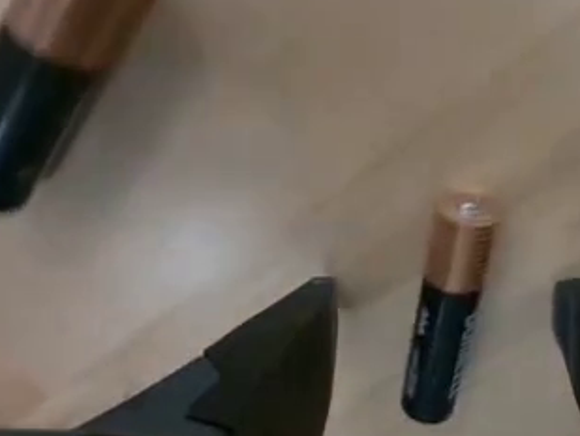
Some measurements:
The estimated depth of point column 432, row 21 from the camera is 3.2 in.
Looking through the camera, point column 507, row 408 is about 4.4 in away.
Point column 196, row 4 sits 3.6 in from the camera.
Point column 77, row 282 sits deeper in the scene than point column 340, row 126, by 1.2 in.
The straight-line distance between point column 196, row 4 and point column 77, row 282 is 2.3 in.
